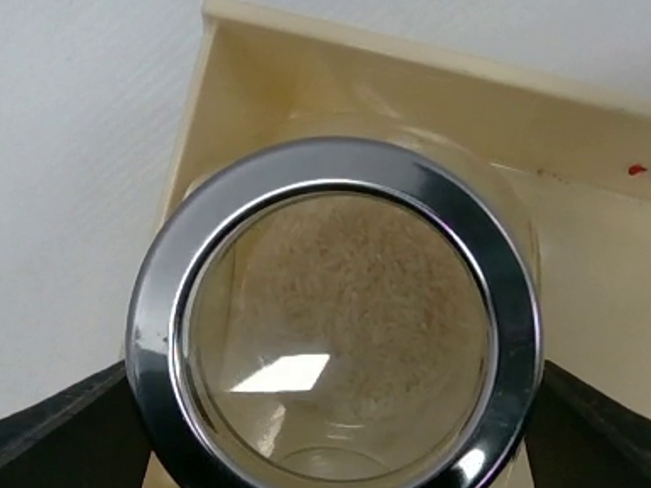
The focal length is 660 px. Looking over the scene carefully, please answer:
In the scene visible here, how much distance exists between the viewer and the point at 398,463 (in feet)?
0.392

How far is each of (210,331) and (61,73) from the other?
0.511 ft

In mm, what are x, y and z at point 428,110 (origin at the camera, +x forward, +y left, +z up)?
(175, -27, 35)

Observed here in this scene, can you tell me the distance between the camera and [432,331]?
12.5 cm

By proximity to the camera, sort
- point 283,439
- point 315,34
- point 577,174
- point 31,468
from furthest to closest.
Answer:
point 577,174, point 315,34, point 283,439, point 31,468

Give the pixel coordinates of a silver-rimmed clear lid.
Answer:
(333, 341)

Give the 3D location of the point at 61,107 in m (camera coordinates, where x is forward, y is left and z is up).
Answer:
(0.240, 0.092, 0.047)

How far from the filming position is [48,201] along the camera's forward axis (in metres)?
0.238

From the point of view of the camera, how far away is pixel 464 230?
4.33 inches

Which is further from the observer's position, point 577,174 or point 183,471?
point 577,174

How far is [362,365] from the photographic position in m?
0.129

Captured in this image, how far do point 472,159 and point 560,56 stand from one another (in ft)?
0.150

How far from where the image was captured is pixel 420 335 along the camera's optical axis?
12.6 cm

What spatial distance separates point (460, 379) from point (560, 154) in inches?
3.30

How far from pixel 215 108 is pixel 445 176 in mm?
80

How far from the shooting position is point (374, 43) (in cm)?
14.8

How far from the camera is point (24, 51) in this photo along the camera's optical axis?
24.5cm

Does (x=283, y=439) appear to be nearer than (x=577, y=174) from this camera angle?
Yes
